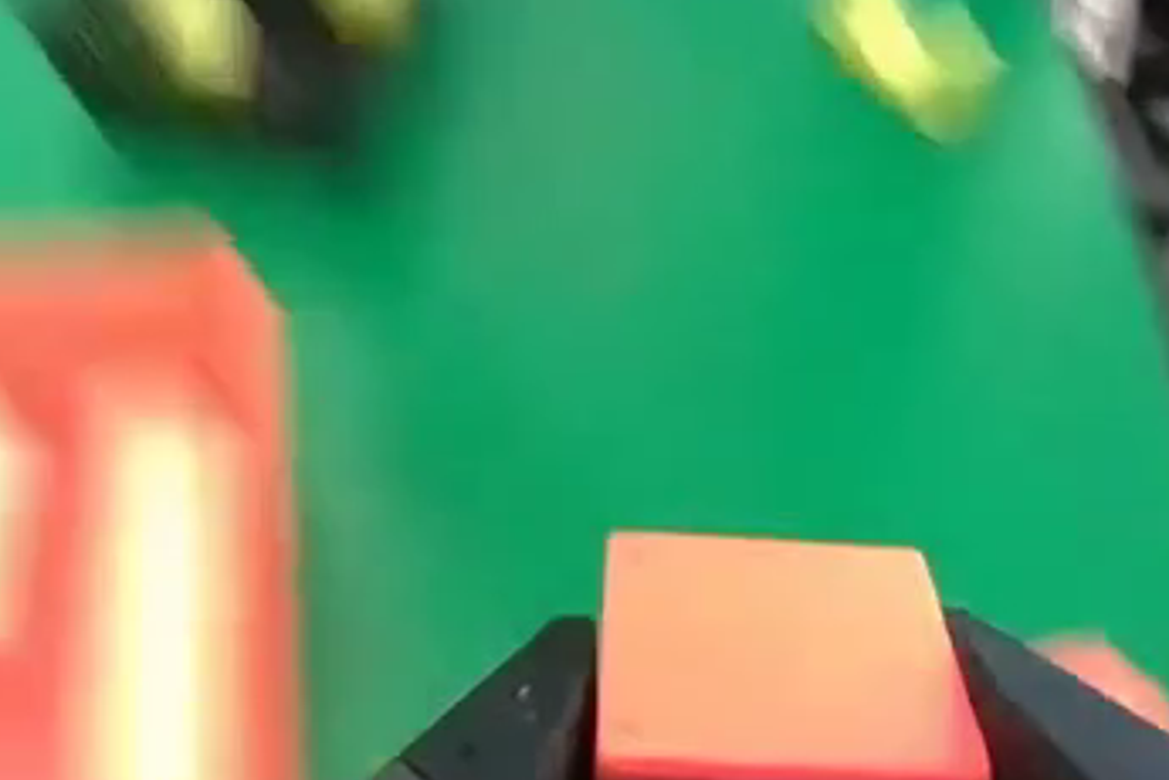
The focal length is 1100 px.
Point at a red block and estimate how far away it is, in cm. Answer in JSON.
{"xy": [777, 751], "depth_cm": 8.2}
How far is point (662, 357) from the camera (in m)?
0.360
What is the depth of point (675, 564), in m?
0.099
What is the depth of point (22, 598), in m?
0.277
